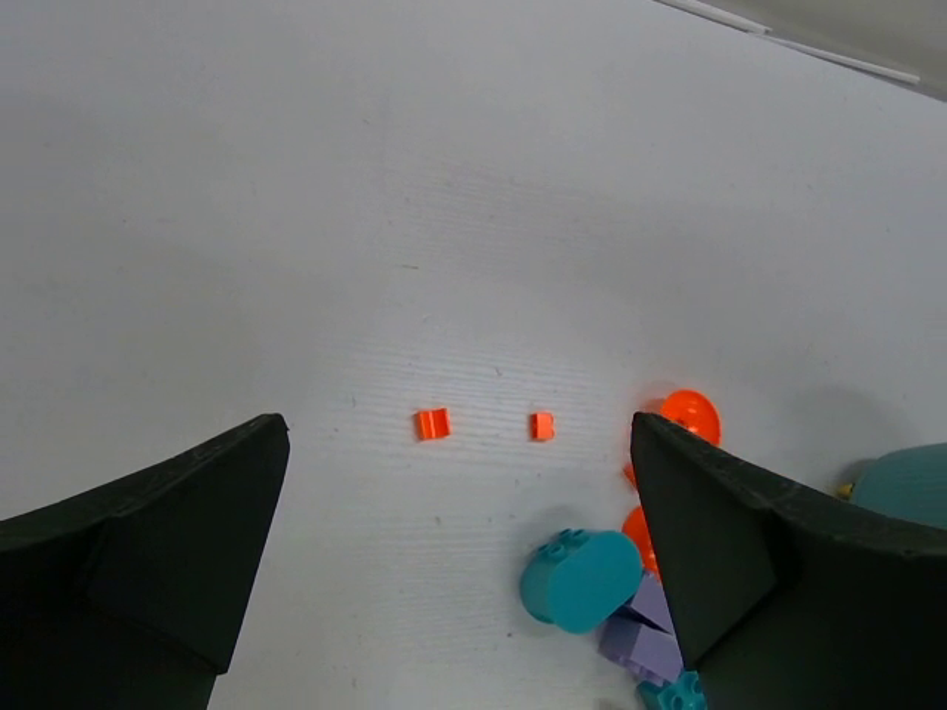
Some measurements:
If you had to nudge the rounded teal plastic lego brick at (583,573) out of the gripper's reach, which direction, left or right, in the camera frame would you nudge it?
right
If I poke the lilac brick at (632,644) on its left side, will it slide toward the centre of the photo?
no
